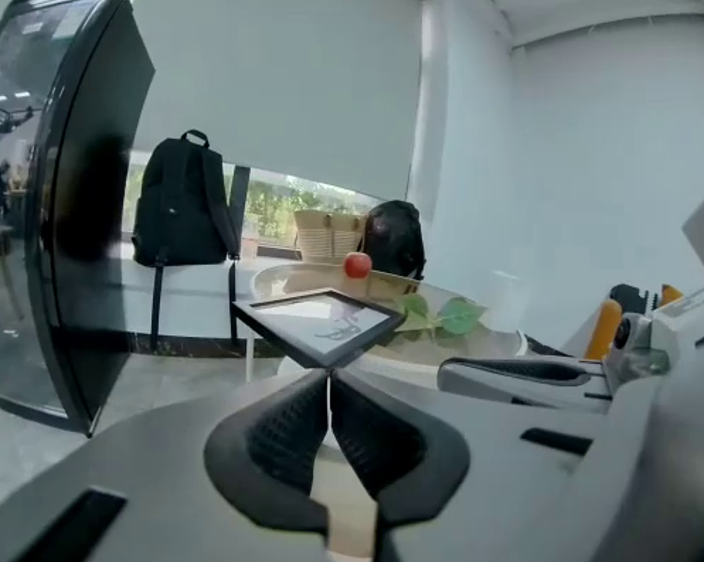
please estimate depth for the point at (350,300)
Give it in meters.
0.366 m
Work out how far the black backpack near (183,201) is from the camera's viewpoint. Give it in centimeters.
55.8 cm
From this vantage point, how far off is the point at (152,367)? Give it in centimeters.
57.8 cm
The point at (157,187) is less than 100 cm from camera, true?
Yes
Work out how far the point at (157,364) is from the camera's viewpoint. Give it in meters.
0.602 m
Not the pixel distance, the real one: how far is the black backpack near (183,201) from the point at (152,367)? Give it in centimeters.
62.3 cm
